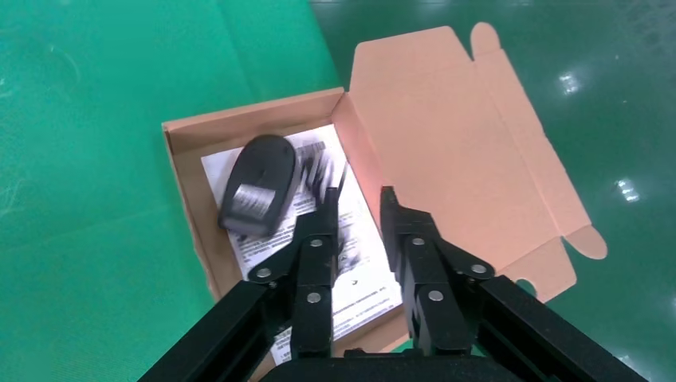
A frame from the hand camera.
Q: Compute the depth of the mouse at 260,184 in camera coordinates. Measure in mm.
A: Approx. 306 millimeters
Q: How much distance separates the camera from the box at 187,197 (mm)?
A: Approx. 318 millimeters
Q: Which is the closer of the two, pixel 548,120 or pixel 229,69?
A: Pixel 229,69
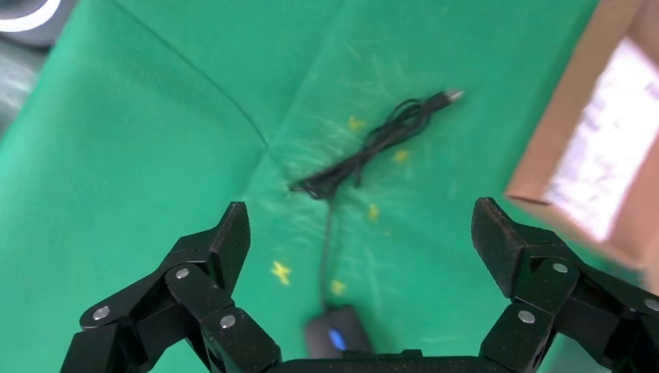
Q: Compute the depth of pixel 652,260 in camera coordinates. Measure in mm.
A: Approx. 389 millimeters
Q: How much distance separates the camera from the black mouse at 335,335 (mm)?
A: Approx. 333 millimeters
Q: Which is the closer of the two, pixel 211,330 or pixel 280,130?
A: Pixel 211,330
